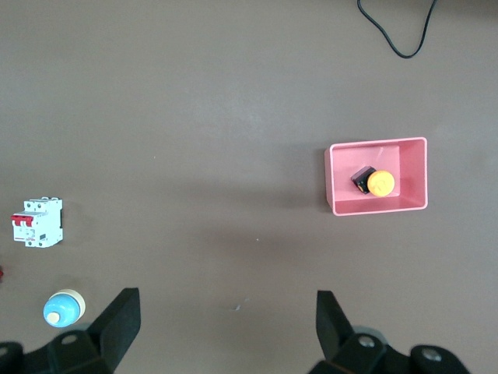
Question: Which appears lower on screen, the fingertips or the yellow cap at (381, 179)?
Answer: The fingertips are lower in the picture.

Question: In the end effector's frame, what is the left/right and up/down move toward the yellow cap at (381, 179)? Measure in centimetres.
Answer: Move 20.5 cm right and 4.0 cm up.

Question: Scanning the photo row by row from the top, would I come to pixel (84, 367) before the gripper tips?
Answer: No.

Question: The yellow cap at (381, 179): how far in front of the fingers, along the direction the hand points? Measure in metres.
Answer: 0.280 m along the approach axis.

